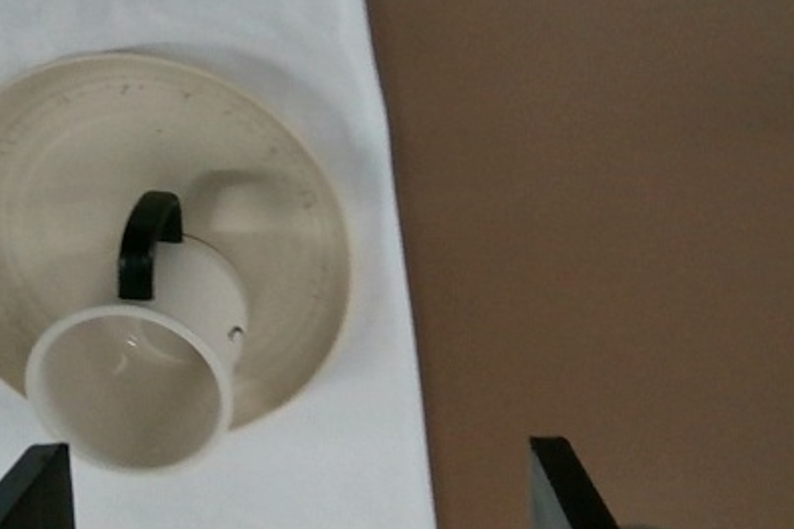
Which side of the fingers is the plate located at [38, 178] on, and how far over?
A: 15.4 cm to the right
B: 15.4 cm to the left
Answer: B
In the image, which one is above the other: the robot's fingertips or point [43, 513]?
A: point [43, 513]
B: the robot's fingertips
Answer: B
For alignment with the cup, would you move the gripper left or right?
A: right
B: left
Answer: B
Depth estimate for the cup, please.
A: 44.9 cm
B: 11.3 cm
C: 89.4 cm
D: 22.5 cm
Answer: A
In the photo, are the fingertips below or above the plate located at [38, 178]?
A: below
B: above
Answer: A
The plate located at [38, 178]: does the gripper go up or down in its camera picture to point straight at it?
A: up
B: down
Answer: A
